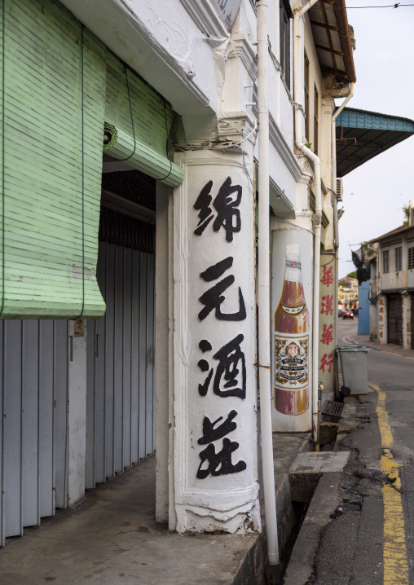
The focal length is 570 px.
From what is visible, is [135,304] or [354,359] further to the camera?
[354,359]

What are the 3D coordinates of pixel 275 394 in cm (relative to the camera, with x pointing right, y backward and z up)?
(104, -873, -157)

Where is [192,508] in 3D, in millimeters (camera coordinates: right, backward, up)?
(-106, -4238, -1601)

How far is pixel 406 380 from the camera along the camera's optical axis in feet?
50.4

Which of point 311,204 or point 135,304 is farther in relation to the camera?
point 311,204

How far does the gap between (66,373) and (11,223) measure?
2654 mm

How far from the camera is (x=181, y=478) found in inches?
169

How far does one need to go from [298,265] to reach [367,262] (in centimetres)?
2307

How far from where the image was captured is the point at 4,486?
4.16 meters

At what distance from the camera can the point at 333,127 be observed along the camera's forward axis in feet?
45.4

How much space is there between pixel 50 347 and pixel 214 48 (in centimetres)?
272

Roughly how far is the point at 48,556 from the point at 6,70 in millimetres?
3106

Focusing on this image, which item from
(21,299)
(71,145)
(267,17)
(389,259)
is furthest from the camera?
(389,259)

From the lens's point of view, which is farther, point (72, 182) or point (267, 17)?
point (267, 17)

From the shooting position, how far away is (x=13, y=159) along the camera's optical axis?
8.27 feet

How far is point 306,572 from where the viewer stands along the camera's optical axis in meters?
4.31

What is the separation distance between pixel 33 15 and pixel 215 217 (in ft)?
6.66

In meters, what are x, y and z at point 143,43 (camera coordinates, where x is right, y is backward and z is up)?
(-0.37, -3.30, 1.44)

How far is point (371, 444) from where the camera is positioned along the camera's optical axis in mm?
7922

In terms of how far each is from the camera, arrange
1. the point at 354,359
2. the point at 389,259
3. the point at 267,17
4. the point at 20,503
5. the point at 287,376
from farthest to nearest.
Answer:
the point at 389,259 → the point at 354,359 → the point at 287,376 → the point at 267,17 → the point at 20,503

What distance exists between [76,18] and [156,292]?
7.18 ft

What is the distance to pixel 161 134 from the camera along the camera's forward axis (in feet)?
13.8

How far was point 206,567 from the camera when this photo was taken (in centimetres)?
362
